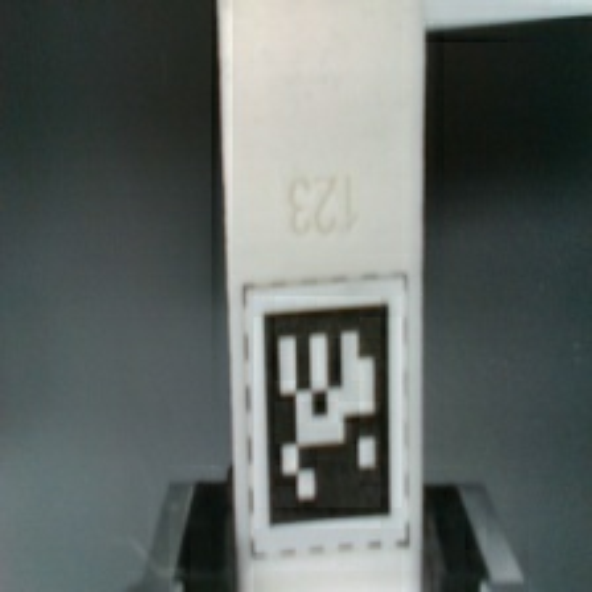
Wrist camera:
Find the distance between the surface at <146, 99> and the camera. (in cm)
10.8

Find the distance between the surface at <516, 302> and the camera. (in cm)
11.6

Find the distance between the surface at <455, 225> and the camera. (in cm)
11.3

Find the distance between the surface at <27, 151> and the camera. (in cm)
11.0

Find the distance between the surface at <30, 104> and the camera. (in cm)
10.8

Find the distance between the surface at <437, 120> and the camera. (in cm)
10.9

